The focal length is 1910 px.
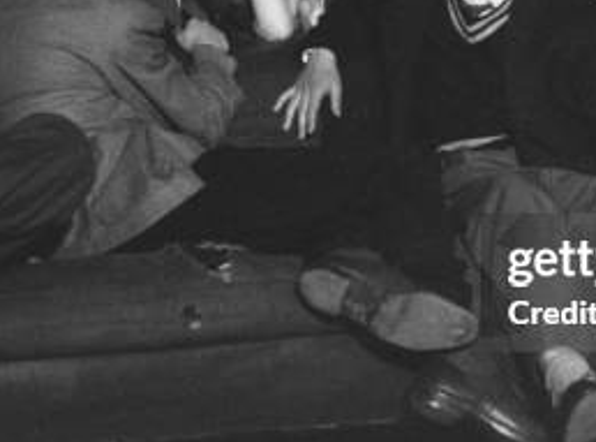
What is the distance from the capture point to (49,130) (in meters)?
4.24

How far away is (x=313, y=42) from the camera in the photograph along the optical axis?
492cm

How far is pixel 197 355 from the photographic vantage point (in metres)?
4.41

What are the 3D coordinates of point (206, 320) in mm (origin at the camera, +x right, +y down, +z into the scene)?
(-206, 224, 4369)

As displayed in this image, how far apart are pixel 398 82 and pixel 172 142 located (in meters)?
0.62

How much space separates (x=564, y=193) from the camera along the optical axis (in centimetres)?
461

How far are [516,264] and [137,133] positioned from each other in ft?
3.07

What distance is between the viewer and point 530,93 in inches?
184

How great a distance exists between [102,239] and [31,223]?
1.10 feet

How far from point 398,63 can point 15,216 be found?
112 centimetres

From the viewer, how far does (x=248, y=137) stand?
515cm

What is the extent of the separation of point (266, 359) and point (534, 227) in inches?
27.2

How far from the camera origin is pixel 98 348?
170 inches

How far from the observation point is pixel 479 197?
178 inches

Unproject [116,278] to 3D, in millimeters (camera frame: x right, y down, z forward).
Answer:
(-412, 131, 4385)

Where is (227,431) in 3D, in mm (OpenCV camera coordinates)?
(-163, 487, 4489)

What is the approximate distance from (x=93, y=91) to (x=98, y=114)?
6 centimetres

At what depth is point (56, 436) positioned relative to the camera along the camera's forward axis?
4.35 meters
